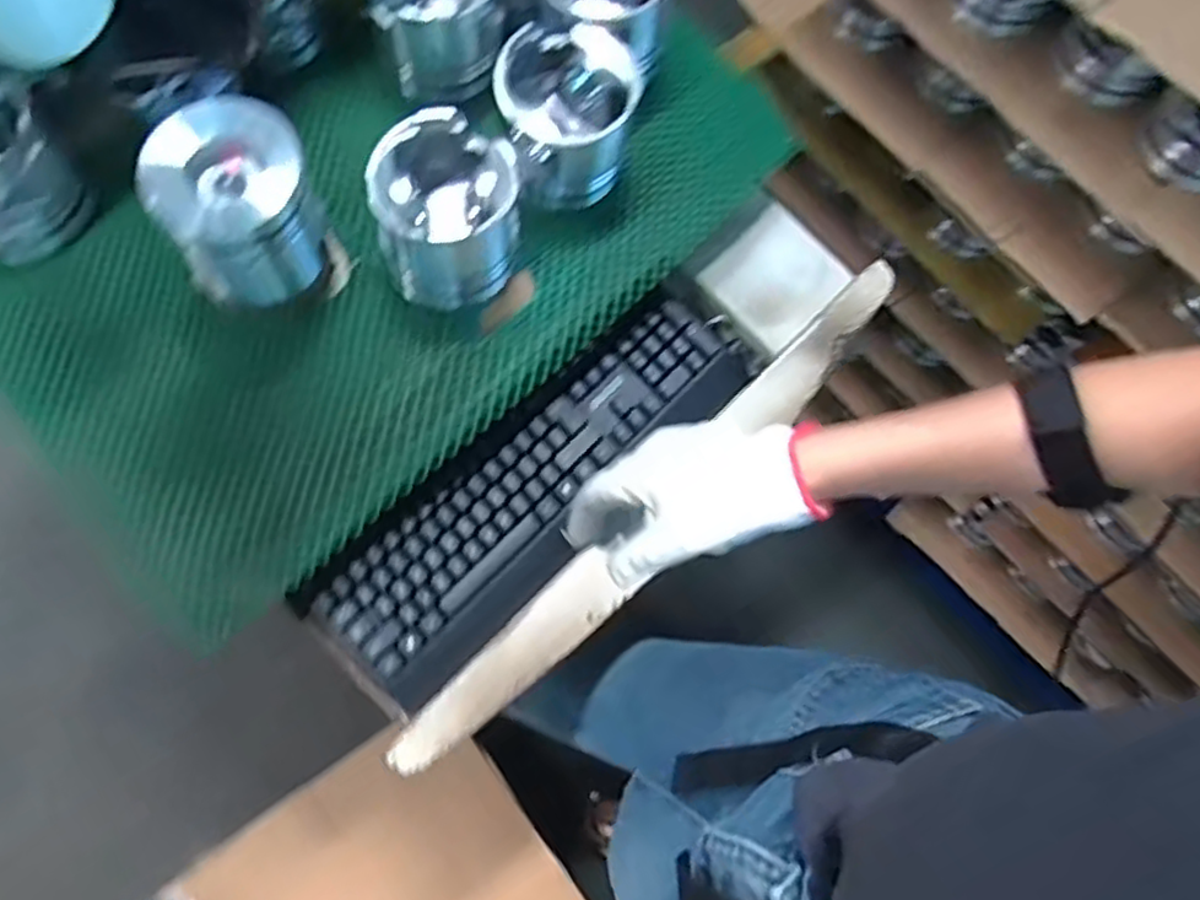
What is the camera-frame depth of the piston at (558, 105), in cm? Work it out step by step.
Edges: (577, 23), (576, 211)
Real size across the line of sight ≈ 15.7 cm
Size in the image = √((577 − 576)² + (211 − 23)²) = 188 px
Focal length ≈ 810 px
Depth = focal length × real size / size in the image = 810 × 15.7 / 188 = 67.6 cm
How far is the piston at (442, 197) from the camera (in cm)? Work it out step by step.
Edges: (445, 105), (444, 312)
Real size across the line of sight ≈ 16.5 cm
Size in the image = √((445 − 444)² + (312 − 105)²) = 207 px
Depth = focal length × real size / size in the image = 810 × 16.5 / 207 = 64.6 cm
